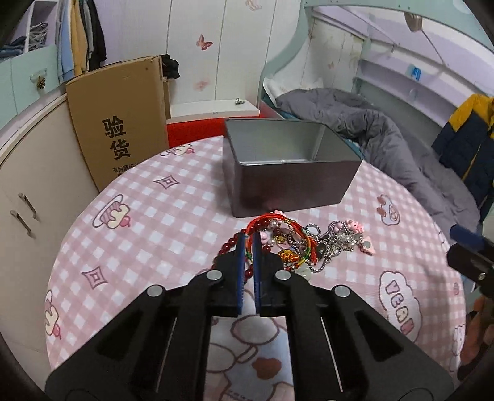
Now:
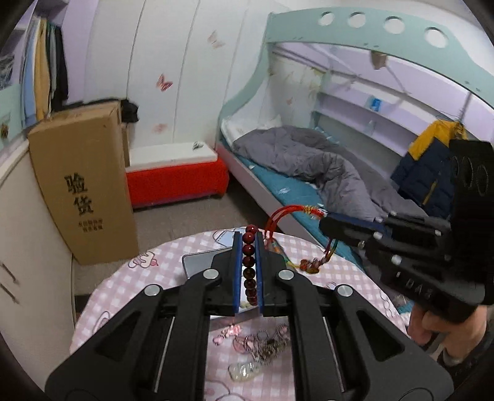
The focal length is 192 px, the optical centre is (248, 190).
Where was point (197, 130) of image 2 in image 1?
[239, 88]
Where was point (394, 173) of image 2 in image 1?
[434, 142]
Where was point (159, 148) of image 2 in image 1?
[200, 103]
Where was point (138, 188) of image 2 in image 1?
[178, 139]
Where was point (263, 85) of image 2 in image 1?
[304, 48]
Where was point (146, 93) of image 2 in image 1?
[186, 51]
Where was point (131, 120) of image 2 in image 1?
[171, 75]
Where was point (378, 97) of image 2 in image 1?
[418, 67]
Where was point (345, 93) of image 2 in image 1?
[385, 61]
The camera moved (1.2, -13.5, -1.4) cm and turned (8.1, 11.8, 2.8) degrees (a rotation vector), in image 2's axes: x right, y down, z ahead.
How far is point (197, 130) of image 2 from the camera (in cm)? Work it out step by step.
Same point in image 1: (239, 88)
Lens distortion: too large to triangulate
Estimated depth ≈ 150.0 cm
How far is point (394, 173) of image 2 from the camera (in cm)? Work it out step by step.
Same point in image 1: (434, 142)
Lens distortion: too large to triangulate
Estimated depth ≈ 115.5 cm
